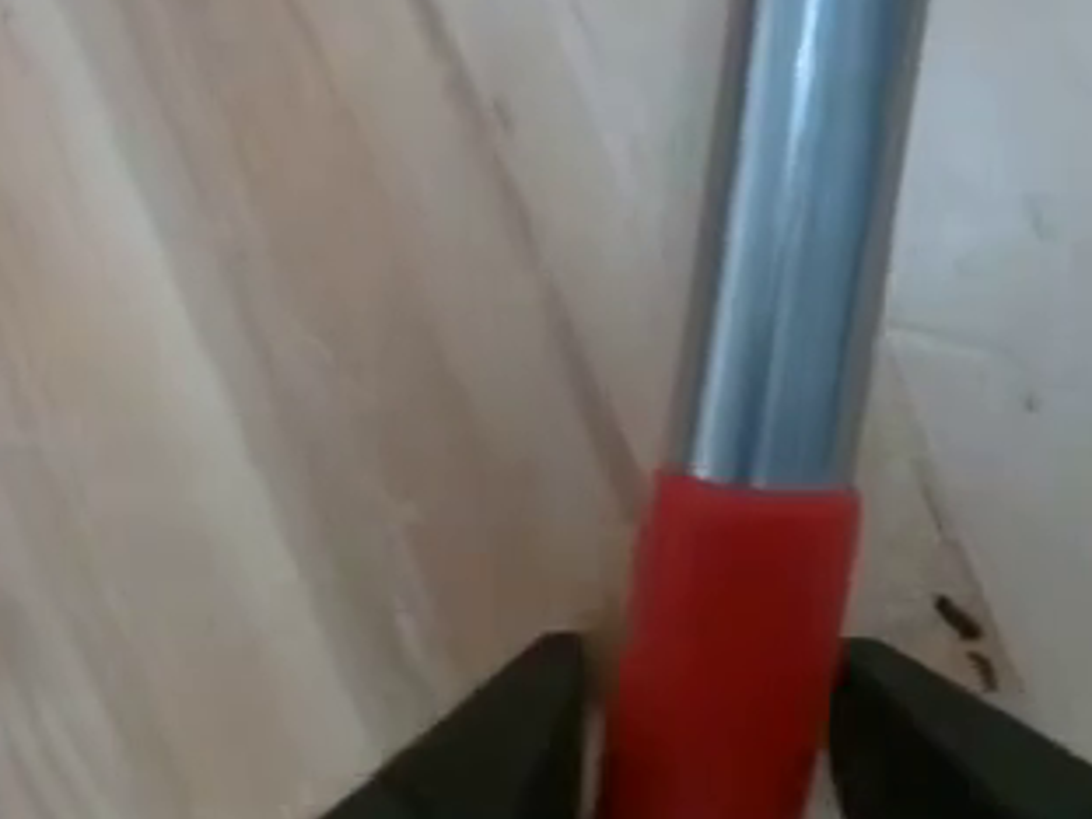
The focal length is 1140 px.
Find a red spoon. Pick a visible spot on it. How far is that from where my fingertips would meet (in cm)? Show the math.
Where the fingertips would meet: pixel (716, 680), depth ~ 10.9 cm
Red spoon: pixel (708, 694), depth ~ 9.1 cm
Forward = object depth - fingertip depth = 9.1 - 10.9 = -1.8 cm
Right of the fingertips ~ -0.2 cm
Down from the fingertips ~ -0.2 cm
Straight-line distance = sqrt(forward**2 + right**2 + down**2) = sqrt((-1.8)**2 + (-0.2)**2 + (-0.2)**2) = 1.8 cm
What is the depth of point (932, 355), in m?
0.10
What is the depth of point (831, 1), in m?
0.09
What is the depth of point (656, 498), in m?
0.09
